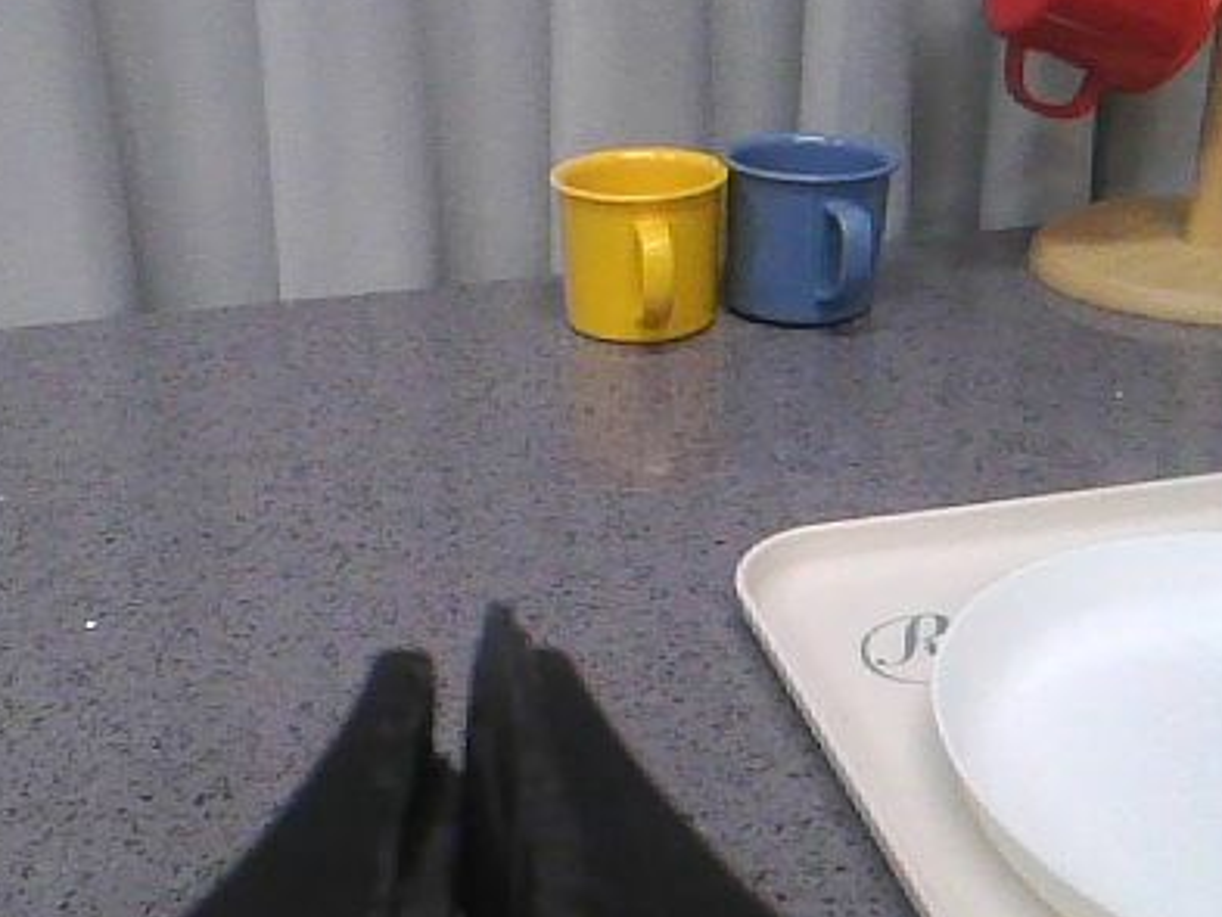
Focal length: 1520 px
<question>To pick up the yellow mug, how wide is it across, in centimeters? Round it. Digits only.</question>
<answer>7</answer>
<question>depth from camera for the white plate
I need it in centimeters. Round it. Digits only.</question>
<answer>39</answer>
